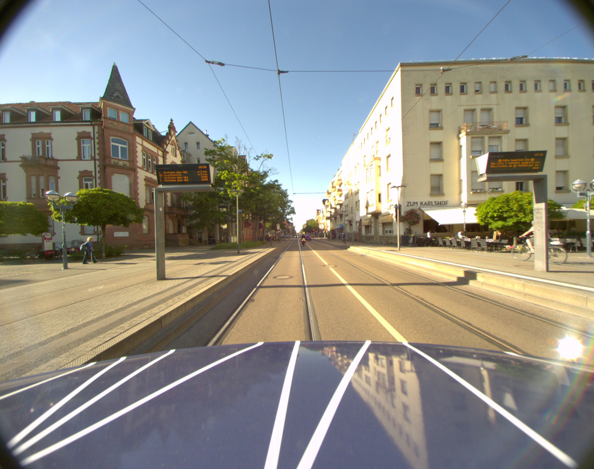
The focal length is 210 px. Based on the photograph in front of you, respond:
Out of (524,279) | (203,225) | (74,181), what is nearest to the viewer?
(524,279)

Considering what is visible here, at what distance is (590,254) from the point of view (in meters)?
12.3

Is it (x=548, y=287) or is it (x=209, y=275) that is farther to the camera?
(x=209, y=275)

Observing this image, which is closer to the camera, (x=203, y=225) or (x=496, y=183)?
(x=496, y=183)

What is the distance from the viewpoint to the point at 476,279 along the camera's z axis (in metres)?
5.77

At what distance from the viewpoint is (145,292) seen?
5495 mm

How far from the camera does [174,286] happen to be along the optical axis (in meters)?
6.04

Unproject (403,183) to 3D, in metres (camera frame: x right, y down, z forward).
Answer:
(10.69, -5.46, 21.24)

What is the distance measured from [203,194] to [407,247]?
59.4ft

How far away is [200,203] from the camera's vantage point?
3336 cm

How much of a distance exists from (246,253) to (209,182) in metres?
10.2

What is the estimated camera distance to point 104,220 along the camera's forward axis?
1434cm

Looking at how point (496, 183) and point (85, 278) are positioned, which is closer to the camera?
point (496, 183)

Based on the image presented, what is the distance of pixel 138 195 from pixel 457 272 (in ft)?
97.9

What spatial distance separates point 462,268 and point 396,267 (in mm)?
2614

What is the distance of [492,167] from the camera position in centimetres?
592

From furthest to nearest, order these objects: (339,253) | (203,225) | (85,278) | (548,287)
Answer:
1. (203,225)
2. (339,253)
3. (85,278)
4. (548,287)

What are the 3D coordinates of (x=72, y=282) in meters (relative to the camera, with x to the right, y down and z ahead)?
(-8.60, 1.74, 7.95)

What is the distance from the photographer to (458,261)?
31.8 ft

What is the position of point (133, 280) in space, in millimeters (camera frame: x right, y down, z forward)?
(-5892, 1554, 7438)

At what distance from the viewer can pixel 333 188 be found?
2459 inches

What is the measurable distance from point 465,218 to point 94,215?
29.2 m

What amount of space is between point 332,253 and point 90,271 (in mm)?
15197
